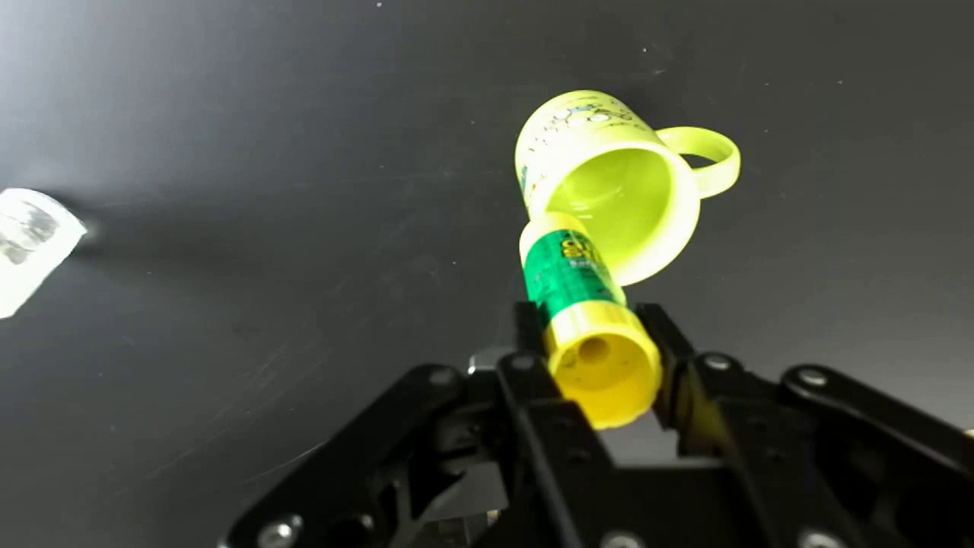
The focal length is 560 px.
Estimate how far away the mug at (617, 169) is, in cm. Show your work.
Actual size ≈ 11.5 cm
Endpoints: (538, 110), (694, 227)
Size in pixels = √((694 − 538)² + (227 − 110)²) = 195 px
Distance = focal length × actual size ÷ size in pixels = 560 × 11.5 ÷ 195 = 33.0 cm
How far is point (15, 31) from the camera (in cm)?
30.4
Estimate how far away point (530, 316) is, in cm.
15.6
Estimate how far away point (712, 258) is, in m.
0.43
